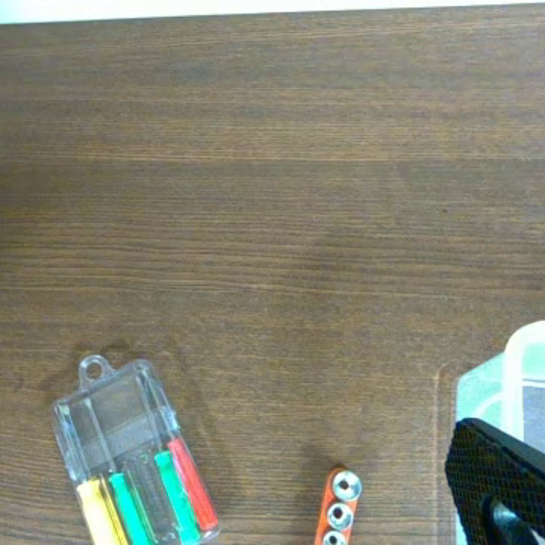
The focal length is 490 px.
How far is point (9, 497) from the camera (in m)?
0.311
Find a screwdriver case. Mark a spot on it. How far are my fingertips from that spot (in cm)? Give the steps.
Where the fingertips would meet: at (214, 448), depth ≈ 9.5 cm
Screwdriver case: at (143, 494), depth ≈ 29.8 cm
Ahead = object depth - fingertip depth = 29.8 - 9.5 = 20.3 cm
Right of the fingertips ≈ -4.5 cm
Down from the fingertips ≈ 10.0 cm
Straight-line distance = √(ahead² + right² + down²) = √(20.3² + (-4.5)² + 10.0²) = 23.1 cm
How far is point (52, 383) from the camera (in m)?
0.333
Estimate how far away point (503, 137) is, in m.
0.362
